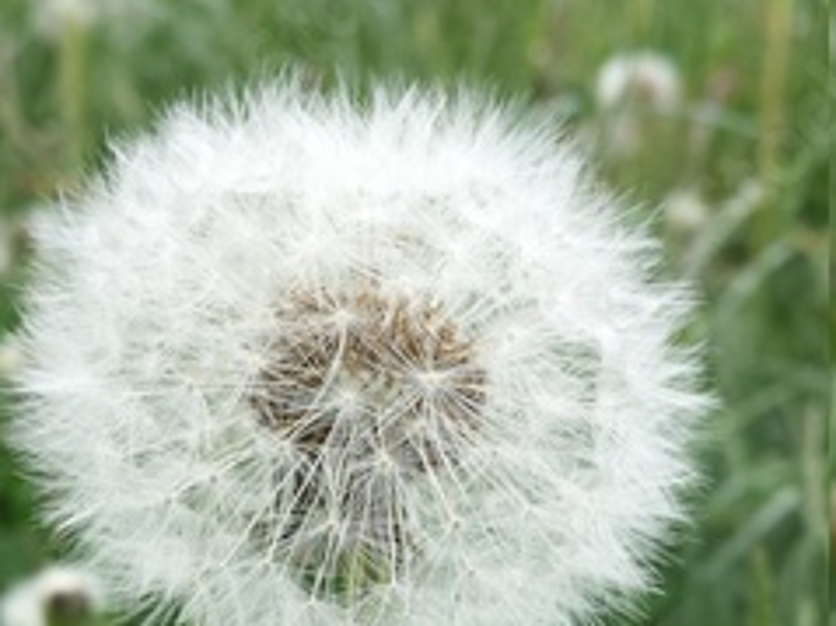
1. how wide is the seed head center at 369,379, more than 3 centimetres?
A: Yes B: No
B: No
